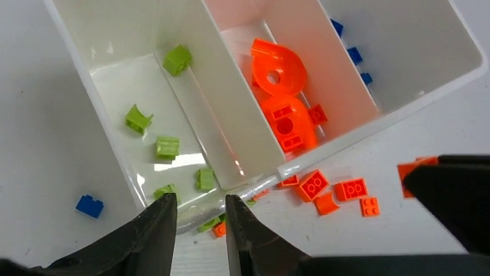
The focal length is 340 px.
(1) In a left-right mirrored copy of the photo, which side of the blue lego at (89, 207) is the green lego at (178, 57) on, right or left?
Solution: left
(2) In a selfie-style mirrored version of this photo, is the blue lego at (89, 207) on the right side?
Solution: yes
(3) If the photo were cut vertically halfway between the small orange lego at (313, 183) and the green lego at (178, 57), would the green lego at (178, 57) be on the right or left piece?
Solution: left
